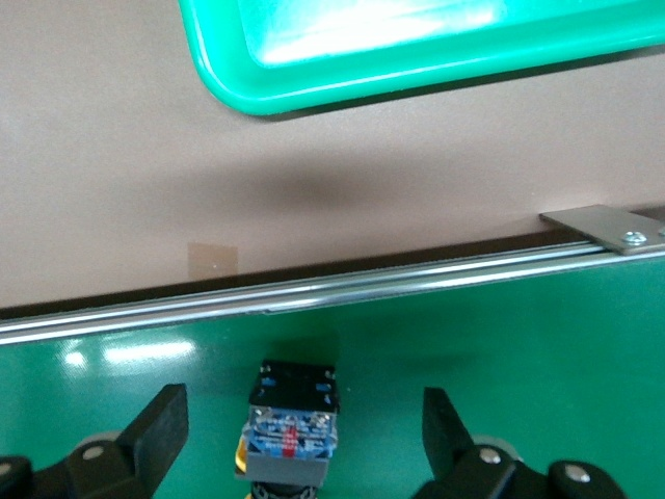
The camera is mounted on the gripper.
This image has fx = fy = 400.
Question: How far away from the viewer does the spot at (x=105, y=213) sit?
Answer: 0.229 m

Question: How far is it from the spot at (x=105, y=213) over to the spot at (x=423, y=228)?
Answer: 0.181 m

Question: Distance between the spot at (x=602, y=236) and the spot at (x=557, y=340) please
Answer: 0.057 m

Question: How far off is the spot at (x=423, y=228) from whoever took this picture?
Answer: 0.225 m

